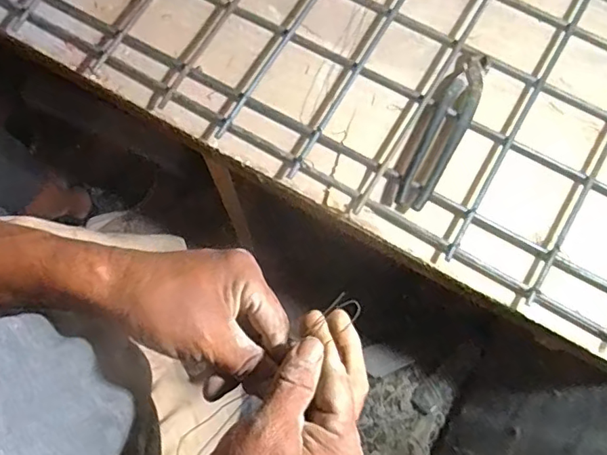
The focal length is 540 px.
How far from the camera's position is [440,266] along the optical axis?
688 mm

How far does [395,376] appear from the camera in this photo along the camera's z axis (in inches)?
50.73

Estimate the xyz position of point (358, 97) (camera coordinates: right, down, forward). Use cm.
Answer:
(7.4, -17.5, 72.4)

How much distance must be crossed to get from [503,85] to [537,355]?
72.3 centimetres

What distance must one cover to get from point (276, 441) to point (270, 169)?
1.562 feet

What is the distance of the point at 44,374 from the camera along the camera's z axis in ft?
0.886

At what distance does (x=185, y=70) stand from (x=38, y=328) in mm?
468

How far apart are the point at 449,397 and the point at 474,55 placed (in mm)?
825

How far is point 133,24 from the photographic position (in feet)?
2.393

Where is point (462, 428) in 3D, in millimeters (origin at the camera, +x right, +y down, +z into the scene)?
(319, 405, 1080)

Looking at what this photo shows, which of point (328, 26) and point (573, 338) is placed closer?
point (573, 338)

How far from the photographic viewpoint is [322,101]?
0.725 metres

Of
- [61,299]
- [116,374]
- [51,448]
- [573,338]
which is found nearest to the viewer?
[51,448]

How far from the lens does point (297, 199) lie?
714 millimetres

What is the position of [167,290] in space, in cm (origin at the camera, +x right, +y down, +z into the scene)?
(-7.9, 3.7, 31.1)

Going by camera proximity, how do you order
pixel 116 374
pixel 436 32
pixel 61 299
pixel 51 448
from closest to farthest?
pixel 51 448, pixel 61 299, pixel 116 374, pixel 436 32

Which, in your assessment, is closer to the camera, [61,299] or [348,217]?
[61,299]

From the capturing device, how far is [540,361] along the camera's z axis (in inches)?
47.48

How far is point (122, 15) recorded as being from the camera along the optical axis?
2.457 ft

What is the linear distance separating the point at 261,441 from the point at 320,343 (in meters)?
0.069

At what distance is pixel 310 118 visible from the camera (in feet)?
2.374

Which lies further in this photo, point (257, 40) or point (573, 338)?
point (257, 40)

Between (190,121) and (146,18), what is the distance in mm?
156
